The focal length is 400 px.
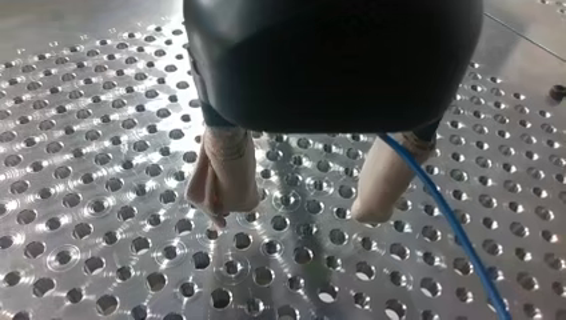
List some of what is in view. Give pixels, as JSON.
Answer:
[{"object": "blue cable", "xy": [449, 216]}]

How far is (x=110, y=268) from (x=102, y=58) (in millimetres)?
159

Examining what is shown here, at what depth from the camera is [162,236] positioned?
0.601 feet

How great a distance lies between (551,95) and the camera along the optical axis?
0.886ft

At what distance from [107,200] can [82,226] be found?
0.016 metres

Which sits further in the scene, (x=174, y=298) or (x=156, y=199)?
(x=156, y=199)

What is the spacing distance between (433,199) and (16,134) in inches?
8.78

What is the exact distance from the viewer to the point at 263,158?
0.219 m

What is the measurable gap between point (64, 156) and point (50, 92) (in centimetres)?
5.7

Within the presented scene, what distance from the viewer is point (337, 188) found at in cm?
20.8

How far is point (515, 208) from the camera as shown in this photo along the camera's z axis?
0.208 m

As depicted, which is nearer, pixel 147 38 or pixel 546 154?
pixel 546 154

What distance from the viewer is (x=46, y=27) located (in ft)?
0.948

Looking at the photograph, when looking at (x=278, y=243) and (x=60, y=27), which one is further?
(x=60, y=27)

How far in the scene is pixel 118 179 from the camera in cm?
20.3

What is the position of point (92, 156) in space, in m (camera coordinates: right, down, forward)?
(-0.101, -0.008, 0.212)

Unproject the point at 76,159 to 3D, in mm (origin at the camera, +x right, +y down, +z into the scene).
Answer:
(-109, -7, 210)

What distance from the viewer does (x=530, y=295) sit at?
17.5 centimetres
